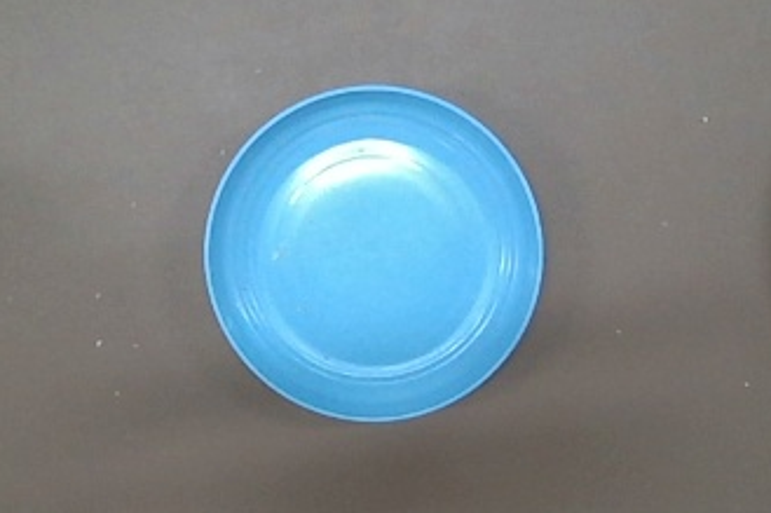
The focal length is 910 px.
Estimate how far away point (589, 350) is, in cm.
56.1
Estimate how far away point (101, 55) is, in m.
0.551
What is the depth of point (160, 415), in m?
0.573
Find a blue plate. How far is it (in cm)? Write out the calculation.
Pixel: (371, 247)
Edge pixels: (205, 254), (542, 254)
Size in the image = 542 - 205 = 337 px
True size ≈ 20.0 cm
Depth = focal length · true size / size in the image = 910 · 20.0 / 337 = 54.0 cm
